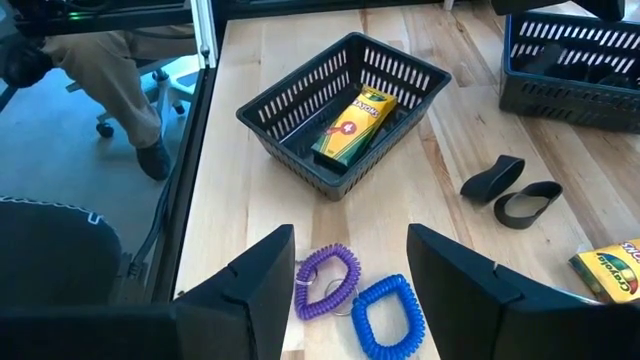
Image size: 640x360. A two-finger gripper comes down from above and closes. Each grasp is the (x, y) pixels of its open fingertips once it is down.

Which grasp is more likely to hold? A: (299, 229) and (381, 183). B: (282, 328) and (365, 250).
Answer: B

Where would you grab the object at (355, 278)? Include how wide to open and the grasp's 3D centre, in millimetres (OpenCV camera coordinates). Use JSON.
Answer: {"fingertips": [[271, 302], [379, 266]], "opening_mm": 82, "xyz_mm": [0, 75, 232]}

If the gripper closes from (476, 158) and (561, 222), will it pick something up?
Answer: Yes

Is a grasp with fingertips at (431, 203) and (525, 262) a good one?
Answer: No

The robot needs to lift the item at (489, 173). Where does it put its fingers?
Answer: [[466, 168], [553, 224]]

